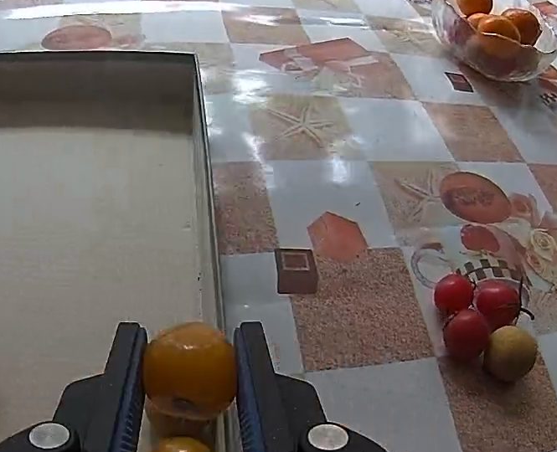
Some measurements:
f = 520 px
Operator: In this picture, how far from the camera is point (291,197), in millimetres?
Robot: 279 mm
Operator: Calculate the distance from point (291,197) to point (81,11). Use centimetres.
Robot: 24.8 cm
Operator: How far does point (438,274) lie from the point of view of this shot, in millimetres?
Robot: 265 mm
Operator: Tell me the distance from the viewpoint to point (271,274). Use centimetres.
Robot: 24.5 cm
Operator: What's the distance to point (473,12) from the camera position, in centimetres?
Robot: 43.1 cm
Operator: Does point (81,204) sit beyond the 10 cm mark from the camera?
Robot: yes
